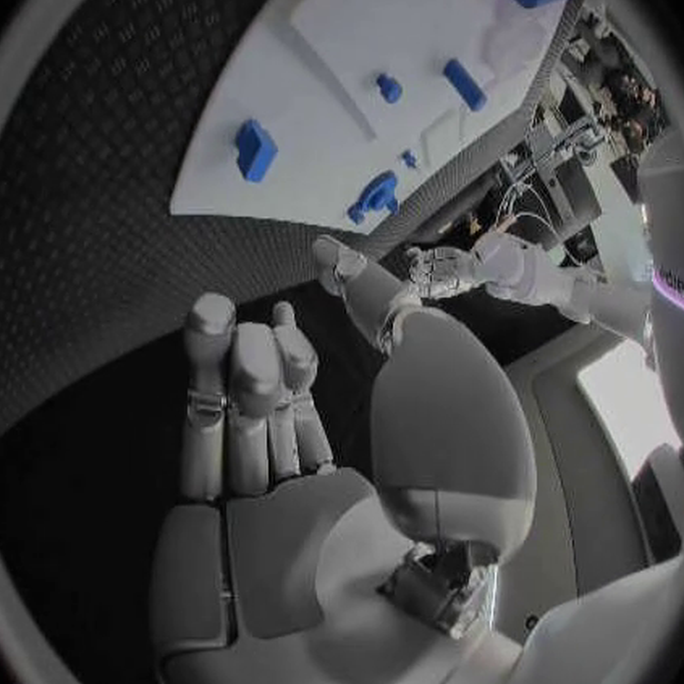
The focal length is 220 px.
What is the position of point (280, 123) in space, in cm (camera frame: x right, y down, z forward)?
(-3.8, -11.1, 10.9)

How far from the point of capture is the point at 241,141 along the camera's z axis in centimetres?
9.6

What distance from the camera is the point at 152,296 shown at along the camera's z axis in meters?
0.152

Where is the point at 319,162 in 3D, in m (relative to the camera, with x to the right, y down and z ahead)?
(-0.019, -0.125, 0.164)

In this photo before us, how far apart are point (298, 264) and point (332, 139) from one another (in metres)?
0.215

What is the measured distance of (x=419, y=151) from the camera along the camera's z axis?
240mm

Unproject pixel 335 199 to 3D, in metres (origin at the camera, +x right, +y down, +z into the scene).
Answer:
(-0.007, -0.135, 0.238)

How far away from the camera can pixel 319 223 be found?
26.8cm

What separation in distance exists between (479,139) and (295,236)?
0.378 m

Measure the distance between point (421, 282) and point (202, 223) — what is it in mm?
380

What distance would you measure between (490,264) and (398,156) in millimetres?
265

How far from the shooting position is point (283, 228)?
23.2 cm

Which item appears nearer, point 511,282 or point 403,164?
point 403,164

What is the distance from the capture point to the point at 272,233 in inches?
8.88

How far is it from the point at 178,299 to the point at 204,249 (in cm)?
6.3

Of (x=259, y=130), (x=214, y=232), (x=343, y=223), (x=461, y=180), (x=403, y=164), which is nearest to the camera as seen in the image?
(x=259, y=130)

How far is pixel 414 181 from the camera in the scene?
0.332 metres

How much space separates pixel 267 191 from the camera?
0.513 ft

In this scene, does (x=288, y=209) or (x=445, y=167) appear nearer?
(x=288, y=209)

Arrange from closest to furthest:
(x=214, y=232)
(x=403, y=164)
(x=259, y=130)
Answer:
(x=259, y=130)
(x=214, y=232)
(x=403, y=164)

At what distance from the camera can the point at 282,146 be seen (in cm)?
12.6

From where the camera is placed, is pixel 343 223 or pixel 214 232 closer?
pixel 214 232
